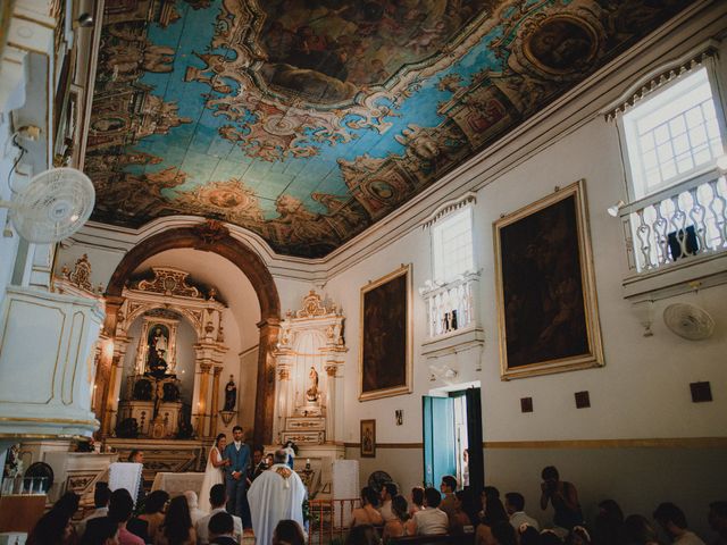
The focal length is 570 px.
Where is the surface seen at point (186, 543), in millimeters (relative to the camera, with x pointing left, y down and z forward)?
(1536, 2355, 4973)

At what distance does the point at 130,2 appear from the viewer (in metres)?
8.74

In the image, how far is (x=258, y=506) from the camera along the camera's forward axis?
29.1 feet

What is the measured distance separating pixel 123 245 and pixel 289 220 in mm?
4708

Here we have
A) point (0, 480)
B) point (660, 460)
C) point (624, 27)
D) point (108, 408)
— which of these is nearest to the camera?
point (0, 480)

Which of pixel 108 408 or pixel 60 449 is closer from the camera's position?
pixel 60 449

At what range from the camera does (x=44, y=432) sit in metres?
4.35

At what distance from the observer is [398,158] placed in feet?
43.1

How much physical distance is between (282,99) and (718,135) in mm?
7553

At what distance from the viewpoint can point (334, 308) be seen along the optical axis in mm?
16922

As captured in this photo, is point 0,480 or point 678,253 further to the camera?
point 678,253

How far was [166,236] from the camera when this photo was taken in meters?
16.7

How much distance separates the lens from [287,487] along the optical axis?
891 centimetres

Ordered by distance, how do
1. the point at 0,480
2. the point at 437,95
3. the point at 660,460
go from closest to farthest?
the point at 0,480
the point at 660,460
the point at 437,95

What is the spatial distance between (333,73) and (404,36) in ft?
5.26

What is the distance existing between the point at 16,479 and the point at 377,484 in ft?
23.9

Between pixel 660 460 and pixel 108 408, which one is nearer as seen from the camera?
pixel 660 460

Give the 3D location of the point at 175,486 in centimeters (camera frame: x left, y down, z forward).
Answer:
(423, 482, 1288)

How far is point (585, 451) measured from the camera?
826 centimetres

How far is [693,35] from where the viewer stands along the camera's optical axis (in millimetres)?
7797

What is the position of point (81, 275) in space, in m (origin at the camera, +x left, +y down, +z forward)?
(7.41, 0.07, 15.02)

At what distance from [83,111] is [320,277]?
9946mm

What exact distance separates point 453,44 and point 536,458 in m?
6.95
